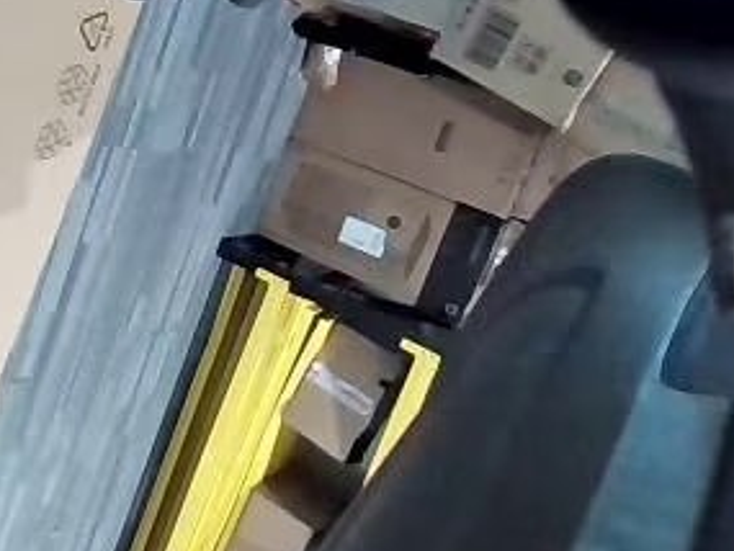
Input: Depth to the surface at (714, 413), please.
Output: ~208 mm
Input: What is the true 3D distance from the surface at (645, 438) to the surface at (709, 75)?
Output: ~142 mm
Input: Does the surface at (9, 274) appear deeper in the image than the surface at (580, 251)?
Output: Yes
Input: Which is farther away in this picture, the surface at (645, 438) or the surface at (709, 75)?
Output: The surface at (645, 438)
